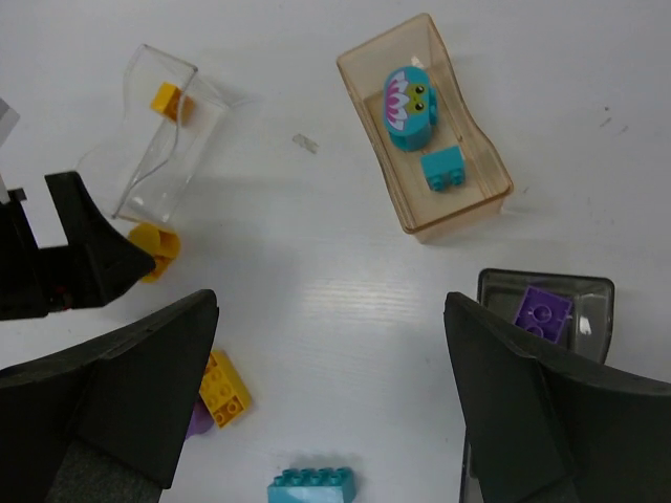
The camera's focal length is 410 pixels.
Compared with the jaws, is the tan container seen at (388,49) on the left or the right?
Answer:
Right.
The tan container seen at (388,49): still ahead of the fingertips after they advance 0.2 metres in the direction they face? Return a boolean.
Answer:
True
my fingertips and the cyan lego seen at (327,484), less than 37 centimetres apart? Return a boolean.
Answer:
True
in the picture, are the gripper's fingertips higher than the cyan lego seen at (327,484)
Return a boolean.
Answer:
True.
